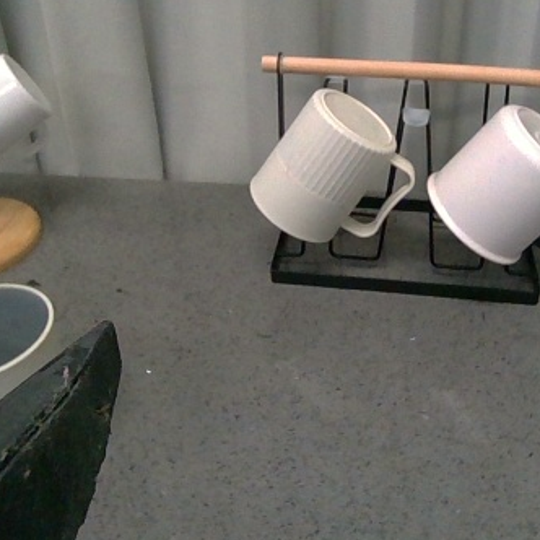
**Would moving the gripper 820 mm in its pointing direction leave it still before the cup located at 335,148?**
Nope.

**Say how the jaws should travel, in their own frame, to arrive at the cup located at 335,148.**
Right 2 mm / down 137 mm / forward 346 mm.

